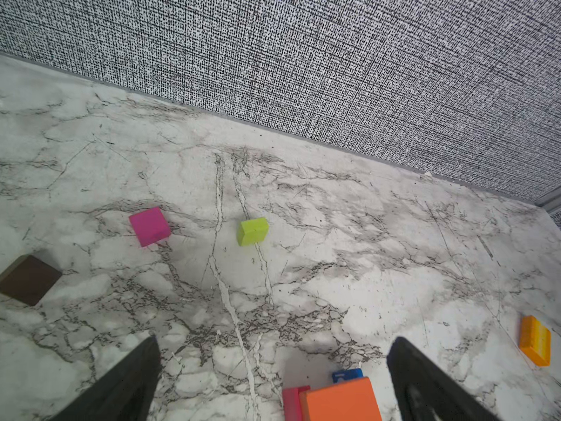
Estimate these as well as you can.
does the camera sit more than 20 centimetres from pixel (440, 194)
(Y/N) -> Y
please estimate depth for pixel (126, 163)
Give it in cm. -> 28.6 centimetres
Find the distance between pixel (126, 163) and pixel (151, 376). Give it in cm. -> 27.0 centimetres
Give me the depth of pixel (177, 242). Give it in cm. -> 25.3 centimetres
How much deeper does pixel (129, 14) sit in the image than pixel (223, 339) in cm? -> 11.2 centimetres
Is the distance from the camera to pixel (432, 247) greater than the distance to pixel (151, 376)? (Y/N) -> Y
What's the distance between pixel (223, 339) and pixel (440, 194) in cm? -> 47.3 centimetres
